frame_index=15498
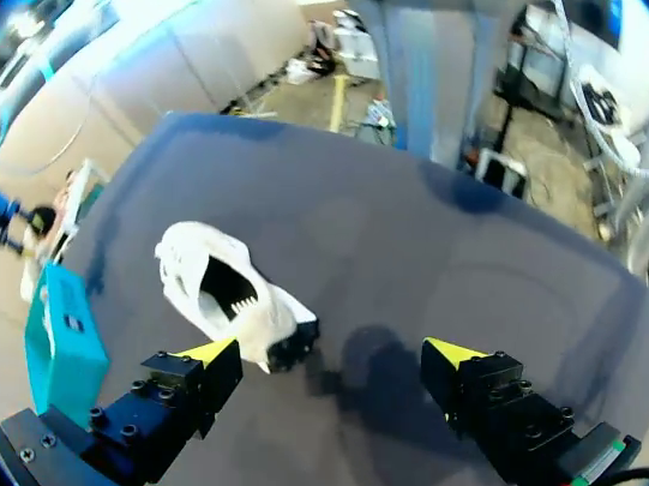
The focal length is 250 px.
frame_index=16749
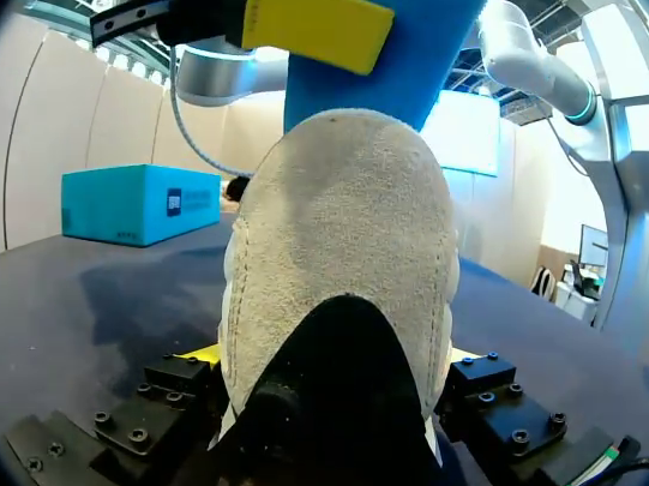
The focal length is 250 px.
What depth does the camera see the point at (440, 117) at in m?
1.619 metres
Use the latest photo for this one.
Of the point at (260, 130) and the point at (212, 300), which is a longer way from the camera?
The point at (260, 130)
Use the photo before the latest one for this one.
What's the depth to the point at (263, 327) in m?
0.205 metres
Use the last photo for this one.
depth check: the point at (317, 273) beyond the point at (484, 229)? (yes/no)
No
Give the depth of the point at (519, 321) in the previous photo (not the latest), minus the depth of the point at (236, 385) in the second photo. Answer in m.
0.171 metres
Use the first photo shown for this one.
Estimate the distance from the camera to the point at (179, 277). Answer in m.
0.260 metres
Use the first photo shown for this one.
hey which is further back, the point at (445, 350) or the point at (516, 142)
The point at (516, 142)
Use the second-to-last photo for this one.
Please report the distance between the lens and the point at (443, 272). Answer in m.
0.289 metres
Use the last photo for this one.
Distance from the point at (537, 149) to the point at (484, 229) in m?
1.242 metres
